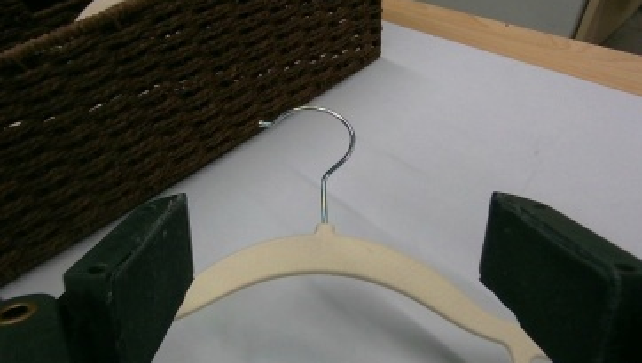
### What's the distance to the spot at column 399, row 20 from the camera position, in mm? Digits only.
451

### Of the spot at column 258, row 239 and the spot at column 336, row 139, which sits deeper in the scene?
spot at column 336, row 139

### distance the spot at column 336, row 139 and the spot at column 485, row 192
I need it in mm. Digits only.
112

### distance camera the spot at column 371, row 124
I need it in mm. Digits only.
304

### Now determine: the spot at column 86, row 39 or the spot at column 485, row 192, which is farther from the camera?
spot at column 485, row 192

